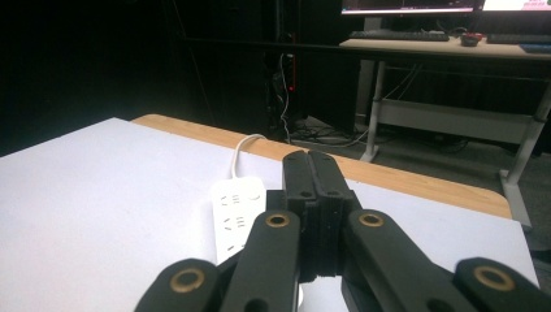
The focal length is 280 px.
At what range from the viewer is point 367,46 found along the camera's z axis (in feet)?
3.952

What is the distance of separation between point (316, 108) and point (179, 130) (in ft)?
5.539

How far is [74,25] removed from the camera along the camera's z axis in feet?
3.750

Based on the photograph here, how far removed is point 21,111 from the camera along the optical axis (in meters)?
1.036

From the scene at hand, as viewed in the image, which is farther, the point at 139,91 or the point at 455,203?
the point at 139,91

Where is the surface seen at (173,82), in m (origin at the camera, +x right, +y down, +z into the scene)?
(-0.565, -0.415, 1.568)

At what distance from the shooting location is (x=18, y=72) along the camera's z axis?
100.8 cm

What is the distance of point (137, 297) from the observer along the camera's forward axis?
266mm

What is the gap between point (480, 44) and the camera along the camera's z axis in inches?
46.21

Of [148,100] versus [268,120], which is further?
[268,120]

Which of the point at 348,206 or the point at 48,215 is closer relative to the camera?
the point at 348,206

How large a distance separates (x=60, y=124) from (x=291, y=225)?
4.657 feet

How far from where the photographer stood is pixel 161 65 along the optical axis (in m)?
1.551

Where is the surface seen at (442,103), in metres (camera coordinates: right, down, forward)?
(1.086, -0.348, 1.816)

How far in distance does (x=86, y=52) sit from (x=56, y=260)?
3.951 ft

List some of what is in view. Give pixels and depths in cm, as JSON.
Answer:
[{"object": "power strip", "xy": [235, 215], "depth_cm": 32.0}]

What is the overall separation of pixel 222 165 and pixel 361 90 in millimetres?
1959

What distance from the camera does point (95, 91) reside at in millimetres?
1267
